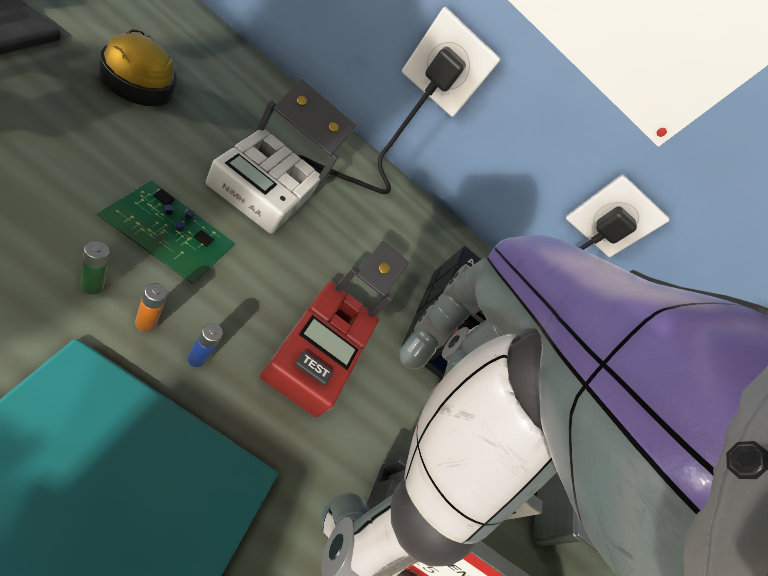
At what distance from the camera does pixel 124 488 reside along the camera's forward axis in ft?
0.847

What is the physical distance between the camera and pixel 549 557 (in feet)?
1.349

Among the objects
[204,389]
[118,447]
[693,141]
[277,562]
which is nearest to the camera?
[118,447]

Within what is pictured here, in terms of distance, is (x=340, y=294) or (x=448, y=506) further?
(x=340, y=294)

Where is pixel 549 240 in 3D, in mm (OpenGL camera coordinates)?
(47, 13, -122)

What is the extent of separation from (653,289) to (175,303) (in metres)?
0.339

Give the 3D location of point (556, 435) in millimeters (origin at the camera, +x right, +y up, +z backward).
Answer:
(29, -25, -72)

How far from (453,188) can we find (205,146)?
1.069ft

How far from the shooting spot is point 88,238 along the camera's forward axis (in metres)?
0.329

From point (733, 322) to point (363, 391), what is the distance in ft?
1.149

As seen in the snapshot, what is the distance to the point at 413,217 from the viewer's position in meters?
0.573

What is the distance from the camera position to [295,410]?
1.145 feet

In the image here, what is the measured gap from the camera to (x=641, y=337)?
0.065 m

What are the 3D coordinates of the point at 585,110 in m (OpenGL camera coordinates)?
(0.229, 0.202, -0.489)

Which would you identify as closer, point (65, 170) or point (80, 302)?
point (80, 302)

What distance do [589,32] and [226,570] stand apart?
22.29 inches

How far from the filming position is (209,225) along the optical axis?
392mm

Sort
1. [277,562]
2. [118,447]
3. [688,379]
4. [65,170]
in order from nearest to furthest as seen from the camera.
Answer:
[688,379], [118,447], [277,562], [65,170]

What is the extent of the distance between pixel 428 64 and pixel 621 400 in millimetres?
524

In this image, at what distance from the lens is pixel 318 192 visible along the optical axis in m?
0.497

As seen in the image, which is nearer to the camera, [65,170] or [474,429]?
[474,429]

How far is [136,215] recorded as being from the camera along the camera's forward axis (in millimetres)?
358

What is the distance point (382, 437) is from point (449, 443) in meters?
0.306
